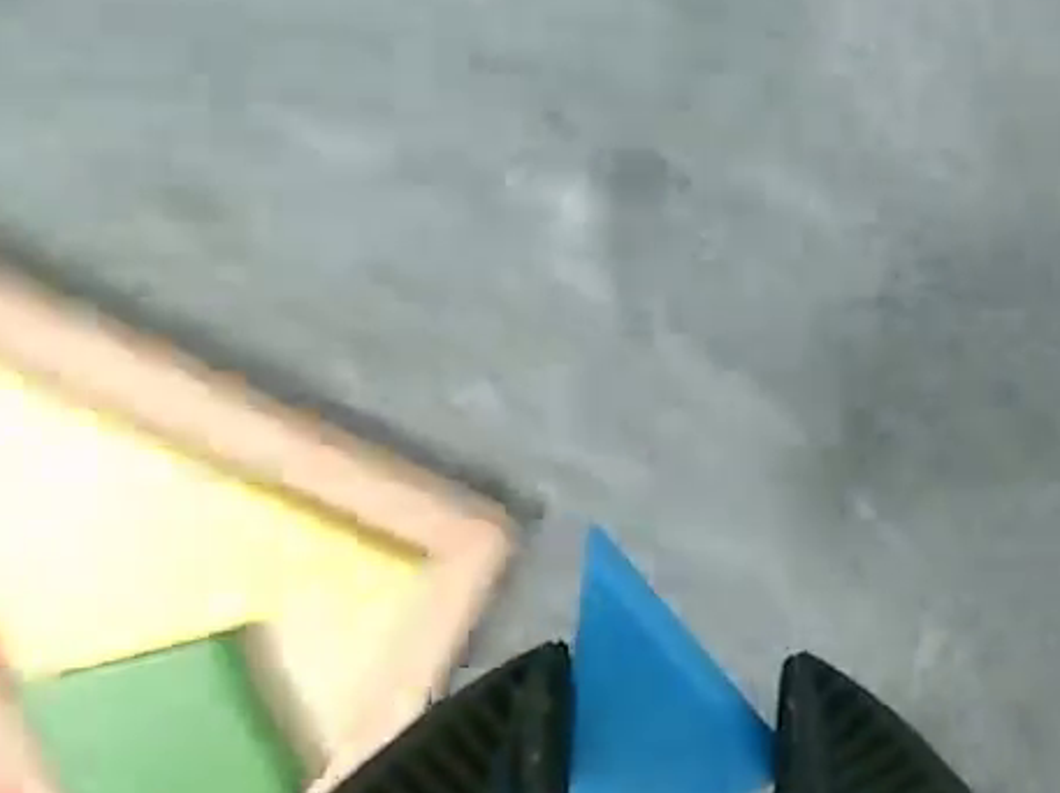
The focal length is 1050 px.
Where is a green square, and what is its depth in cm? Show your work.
Pixel: (168, 750)
Edge pixels: (54, 775), (269, 717)
Span in the image = √((269 - 54)² + (775 - 717)²) = 223 px
Actual span ≈ 4.0 cm
Distance = focal length × actual span / span in the image = 1050 × 4.0 / 223 = 18.8 cm
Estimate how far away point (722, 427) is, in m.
0.174
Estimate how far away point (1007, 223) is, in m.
0.164
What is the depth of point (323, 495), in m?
0.173
